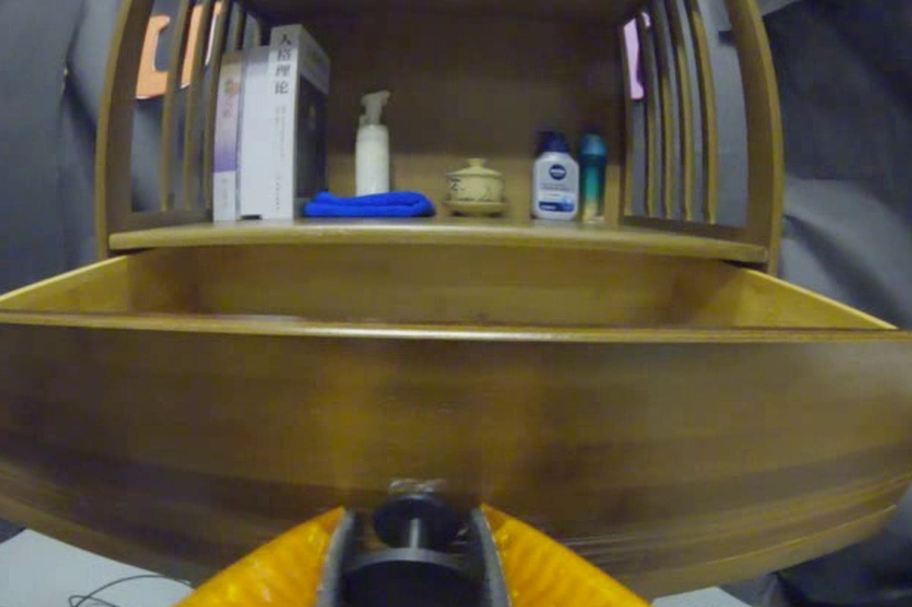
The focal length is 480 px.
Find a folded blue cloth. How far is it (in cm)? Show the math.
Location: (367, 207)
Edges: (303, 206), (433, 206)
Apparent span = 433 - 303 = 130 px
Real span ≈ 14.5 cm
Distance = focal length × real span / apparent span = 480 × 14.5 / 130 = 53.5 cm
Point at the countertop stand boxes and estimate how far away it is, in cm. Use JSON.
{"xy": [275, 126], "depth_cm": 46.9}
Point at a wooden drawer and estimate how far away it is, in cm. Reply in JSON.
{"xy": [435, 421], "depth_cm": 13.4}
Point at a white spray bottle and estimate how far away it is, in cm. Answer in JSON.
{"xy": [370, 145], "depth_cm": 58.1}
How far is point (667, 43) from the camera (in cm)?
41.6
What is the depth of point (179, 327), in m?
0.128
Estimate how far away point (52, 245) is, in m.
0.957
